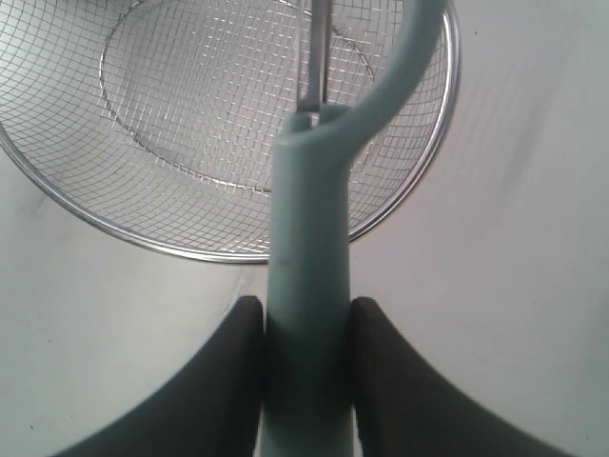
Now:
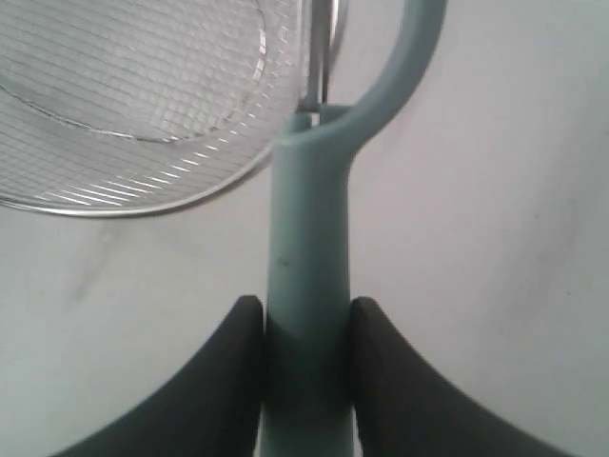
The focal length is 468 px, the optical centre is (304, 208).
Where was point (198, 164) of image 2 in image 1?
hidden
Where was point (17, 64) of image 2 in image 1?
[162, 130]
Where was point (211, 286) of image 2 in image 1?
hidden
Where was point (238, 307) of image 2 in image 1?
on the gripper
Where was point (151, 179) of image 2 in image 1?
hidden
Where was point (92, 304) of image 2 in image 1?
hidden
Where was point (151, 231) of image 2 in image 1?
hidden
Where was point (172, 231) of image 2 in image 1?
hidden
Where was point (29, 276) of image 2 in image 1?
[172, 313]
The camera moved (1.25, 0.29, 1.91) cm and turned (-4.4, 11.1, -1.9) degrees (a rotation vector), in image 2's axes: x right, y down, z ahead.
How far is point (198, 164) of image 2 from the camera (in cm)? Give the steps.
In image 1: hidden, so can't triangulate
Depth by eye ≈ 27.4 cm
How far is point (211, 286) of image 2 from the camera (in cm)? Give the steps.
In image 1: hidden, so can't triangulate
Depth by eye ≈ 27.4 cm
